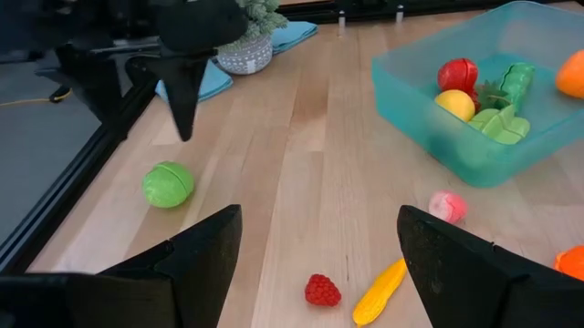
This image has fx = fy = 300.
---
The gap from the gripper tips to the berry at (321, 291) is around 13.4cm.
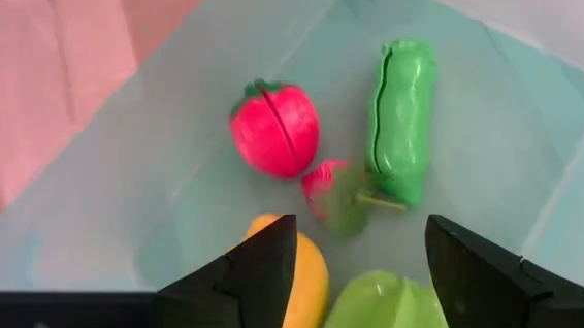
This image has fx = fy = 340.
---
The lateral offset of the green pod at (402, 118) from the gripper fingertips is 2.2cm to the right.
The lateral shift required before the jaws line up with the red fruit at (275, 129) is 3.5cm to the left.
